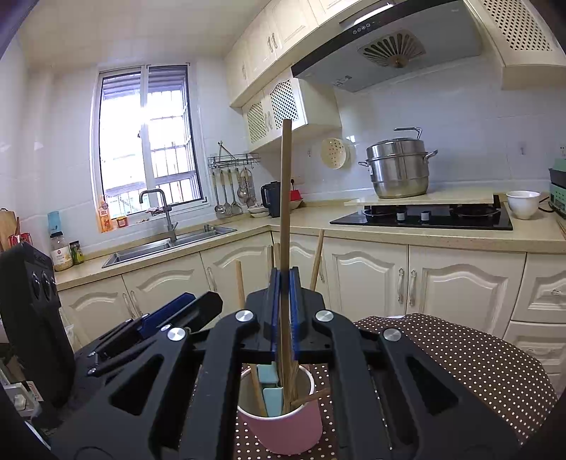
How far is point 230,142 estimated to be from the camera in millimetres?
1709

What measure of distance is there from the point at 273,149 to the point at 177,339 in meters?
1.808

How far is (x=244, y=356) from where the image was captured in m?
0.065

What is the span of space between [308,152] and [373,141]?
0.593m

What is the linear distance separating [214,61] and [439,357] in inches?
91.52

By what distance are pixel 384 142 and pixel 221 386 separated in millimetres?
945

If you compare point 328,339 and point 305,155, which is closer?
point 328,339

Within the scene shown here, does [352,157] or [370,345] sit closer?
[370,345]

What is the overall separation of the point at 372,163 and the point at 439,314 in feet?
2.175

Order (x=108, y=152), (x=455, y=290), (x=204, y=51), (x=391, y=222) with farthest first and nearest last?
(x=204, y=51)
(x=108, y=152)
(x=391, y=222)
(x=455, y=290)

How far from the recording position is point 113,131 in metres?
1.244

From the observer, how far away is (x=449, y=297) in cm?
50.1

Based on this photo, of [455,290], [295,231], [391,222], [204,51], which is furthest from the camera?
[204,51]

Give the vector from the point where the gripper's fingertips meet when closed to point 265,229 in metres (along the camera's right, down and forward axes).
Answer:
(-0.105, 0.022, 1.115)

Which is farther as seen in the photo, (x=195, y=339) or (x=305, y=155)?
(x=305, y=155)

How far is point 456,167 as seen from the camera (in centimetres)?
82.2

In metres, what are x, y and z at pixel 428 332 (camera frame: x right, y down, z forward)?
(0.255, 0.201, 0.283)

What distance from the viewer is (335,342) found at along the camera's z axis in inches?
2.50

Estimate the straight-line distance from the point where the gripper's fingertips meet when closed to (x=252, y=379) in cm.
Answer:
14.6

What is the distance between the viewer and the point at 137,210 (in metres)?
1.396

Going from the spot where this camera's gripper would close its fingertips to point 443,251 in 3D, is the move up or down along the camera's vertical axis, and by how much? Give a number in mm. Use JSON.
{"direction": "down", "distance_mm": 58}

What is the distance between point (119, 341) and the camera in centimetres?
10.8

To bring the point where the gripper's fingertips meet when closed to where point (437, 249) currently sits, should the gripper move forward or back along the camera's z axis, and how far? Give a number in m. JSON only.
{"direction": "forward", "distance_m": 0.396}

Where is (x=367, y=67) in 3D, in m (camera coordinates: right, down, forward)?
(0.437, -0.790, 0.880)

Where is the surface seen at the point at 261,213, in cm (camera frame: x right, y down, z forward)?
(-16.9, -3.7, 163.6)

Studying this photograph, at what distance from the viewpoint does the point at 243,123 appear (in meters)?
1.769

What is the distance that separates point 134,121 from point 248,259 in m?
1.446
